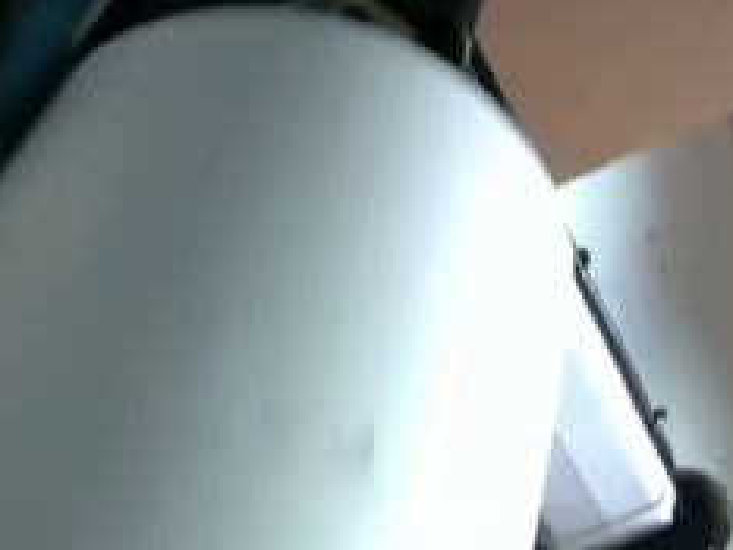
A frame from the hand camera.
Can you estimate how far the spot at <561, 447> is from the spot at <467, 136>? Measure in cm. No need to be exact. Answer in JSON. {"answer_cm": 29}
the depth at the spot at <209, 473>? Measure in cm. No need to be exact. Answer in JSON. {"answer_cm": 8}
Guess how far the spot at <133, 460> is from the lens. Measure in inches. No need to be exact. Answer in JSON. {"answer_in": 3}
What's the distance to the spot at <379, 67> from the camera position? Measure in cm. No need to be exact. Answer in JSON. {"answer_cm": 11}
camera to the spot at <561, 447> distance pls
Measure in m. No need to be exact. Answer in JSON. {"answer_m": 0.38}
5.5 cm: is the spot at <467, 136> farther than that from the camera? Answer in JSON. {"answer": true}
